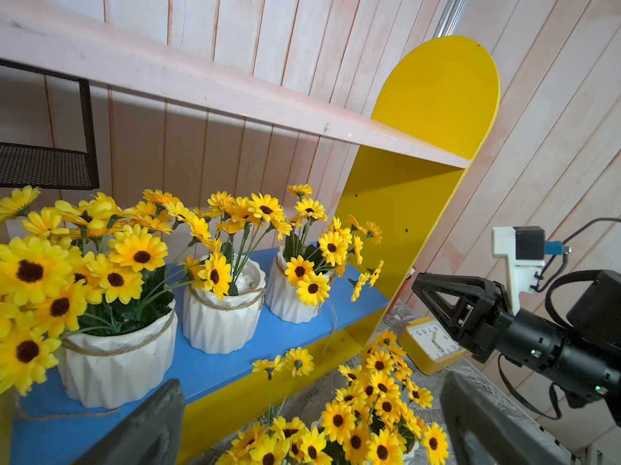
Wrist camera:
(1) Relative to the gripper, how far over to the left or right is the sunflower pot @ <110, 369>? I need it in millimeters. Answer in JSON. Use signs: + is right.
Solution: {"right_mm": -160}
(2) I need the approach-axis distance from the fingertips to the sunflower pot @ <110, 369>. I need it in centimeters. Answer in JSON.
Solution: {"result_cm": 7.8}
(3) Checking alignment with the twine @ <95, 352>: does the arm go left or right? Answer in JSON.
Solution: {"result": "left"}
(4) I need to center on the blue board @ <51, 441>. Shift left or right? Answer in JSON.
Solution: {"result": "left"}
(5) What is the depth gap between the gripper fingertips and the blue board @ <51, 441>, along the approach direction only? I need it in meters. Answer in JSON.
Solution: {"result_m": 0.051}
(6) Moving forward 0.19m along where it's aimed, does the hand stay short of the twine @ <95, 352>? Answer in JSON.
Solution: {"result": false}
